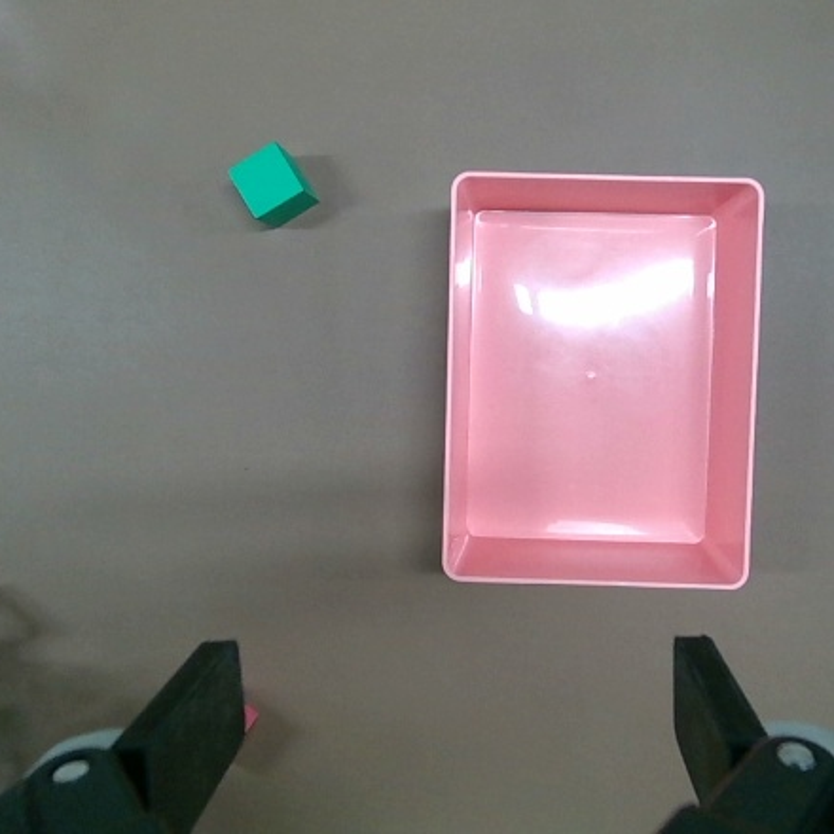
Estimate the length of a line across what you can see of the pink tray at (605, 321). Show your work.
True size ≈ 32.9 cm
Edge pixels: (598, 582), (608, 177)
Size in the image = sqrt((608 - 598)^2 + (582 - 177)^2) = 405 px
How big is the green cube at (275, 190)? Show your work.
True size ≈ 5.9 cm
Edge pixels: (254, 155), (291, 216)
Size in the image = sqrt((291 - 254)^2 + (216 - 155)^2) = 71 px
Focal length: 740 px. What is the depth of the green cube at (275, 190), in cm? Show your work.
Distance = focal length * true size / size in the image = 740 * 5.9 / 71 = 61.5 cm
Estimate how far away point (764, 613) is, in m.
0.675
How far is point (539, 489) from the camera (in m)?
0.677
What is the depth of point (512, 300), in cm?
67.0
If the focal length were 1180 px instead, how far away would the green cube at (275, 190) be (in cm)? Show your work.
Distance = focal length * true size / size in the image = 1180 * 5.9 / 71 = 98.1 cm
